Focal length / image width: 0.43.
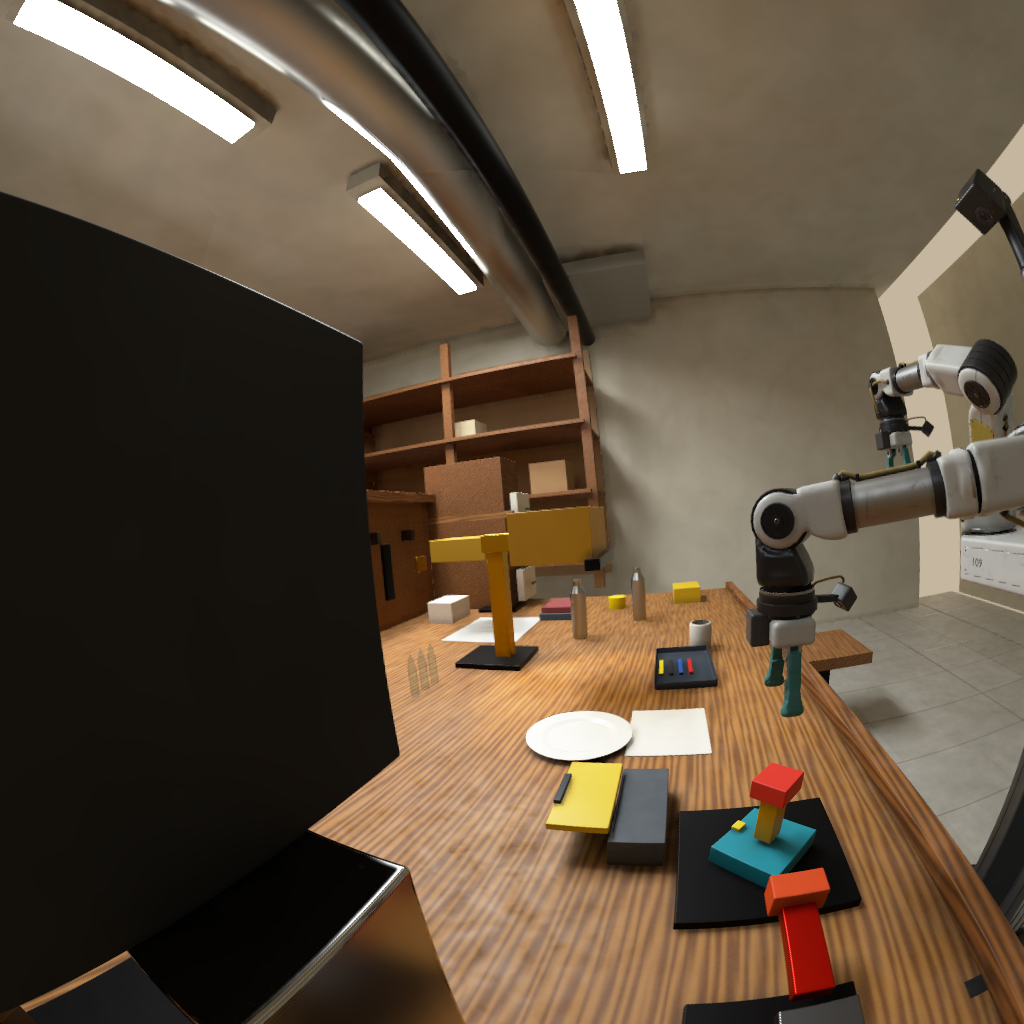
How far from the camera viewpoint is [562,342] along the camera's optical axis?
14.211 feet

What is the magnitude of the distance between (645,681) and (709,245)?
11.564 feet

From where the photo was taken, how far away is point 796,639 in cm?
36.1

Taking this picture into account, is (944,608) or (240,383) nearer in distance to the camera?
(240,383)

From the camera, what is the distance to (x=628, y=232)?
286.2 cm

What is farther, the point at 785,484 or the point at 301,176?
the point at 785,484

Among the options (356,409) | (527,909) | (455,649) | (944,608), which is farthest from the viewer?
(944,608)

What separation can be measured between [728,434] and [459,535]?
111.84 inches

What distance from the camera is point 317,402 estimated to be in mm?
142

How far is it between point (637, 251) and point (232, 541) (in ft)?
12.215

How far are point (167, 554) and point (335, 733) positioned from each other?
0.086m

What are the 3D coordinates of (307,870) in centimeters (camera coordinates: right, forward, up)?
(-6.0, 8.8, -10.6)

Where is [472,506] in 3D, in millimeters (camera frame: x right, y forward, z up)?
(-229, 2522, 32)

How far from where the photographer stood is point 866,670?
222.8cm

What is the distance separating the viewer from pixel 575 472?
4.236 meters

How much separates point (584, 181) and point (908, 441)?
2.647 meters

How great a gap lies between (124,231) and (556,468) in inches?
155.33

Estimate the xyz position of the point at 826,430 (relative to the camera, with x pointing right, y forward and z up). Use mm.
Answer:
(3083, 3461, 799)

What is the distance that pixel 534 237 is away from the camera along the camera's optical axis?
7.558 feet

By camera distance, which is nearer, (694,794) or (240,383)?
(240,383)

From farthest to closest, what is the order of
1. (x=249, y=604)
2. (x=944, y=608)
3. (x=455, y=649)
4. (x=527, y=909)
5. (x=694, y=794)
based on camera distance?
(x=944, y=608) > (x=455, y=649) > (x=694, y=794) > (x=527, y=909) > (x=249, y=604)

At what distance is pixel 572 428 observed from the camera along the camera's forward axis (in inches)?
139.45

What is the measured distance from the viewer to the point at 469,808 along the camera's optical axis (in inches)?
25.30
